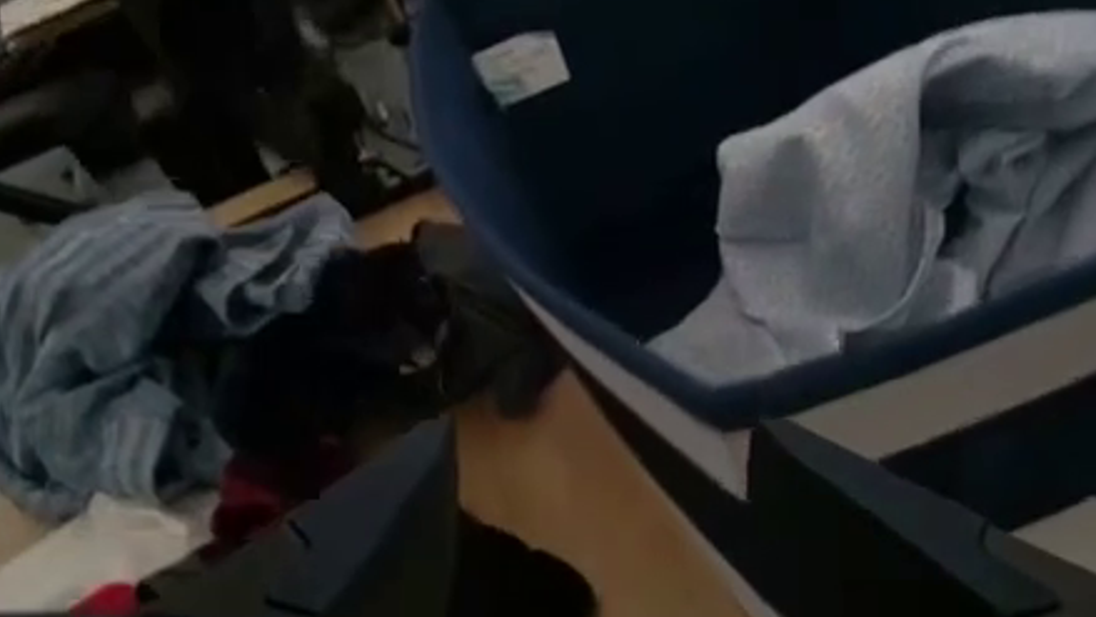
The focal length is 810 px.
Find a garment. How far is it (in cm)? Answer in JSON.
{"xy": [138, 286], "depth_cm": 53.4}
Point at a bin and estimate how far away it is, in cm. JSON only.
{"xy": [1072, 405], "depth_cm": 18.0}
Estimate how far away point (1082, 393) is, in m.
0.18
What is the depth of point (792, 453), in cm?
9.2
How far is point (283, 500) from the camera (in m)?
0.44
